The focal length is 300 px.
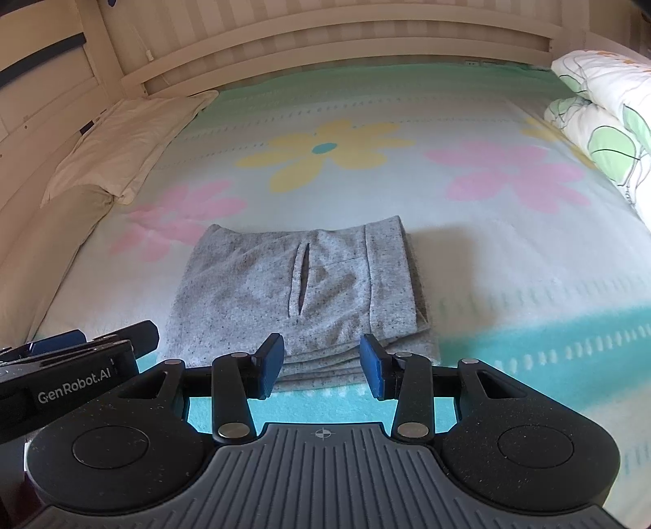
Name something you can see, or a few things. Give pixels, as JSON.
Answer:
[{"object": "leaf-patterned quilt", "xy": [602, 114]}, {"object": "pocket slit", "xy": [302, 281]}]

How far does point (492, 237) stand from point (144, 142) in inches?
42.02

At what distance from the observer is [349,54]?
84.2 cm

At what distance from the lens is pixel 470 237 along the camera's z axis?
16.72 inches

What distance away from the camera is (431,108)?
70.3cm

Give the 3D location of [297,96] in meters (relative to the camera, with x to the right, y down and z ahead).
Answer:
(-0.087, -0.612, 0.896)

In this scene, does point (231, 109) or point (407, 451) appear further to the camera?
point (231, 109)

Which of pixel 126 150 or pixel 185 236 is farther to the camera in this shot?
pixel 126 150

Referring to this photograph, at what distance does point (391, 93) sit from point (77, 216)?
0.987 metres

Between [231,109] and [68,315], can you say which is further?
[231,109]

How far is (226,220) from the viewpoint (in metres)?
0.569

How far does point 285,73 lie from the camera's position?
100.6 cm

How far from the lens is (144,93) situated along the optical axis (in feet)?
2.880

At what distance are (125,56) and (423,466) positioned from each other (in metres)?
1.376

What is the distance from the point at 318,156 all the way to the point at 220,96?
0.724 metres

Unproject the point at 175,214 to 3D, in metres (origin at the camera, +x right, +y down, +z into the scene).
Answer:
(-0.337, -0.143, 0.625)

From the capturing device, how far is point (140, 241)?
59.5 cm

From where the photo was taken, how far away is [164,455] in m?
0.046
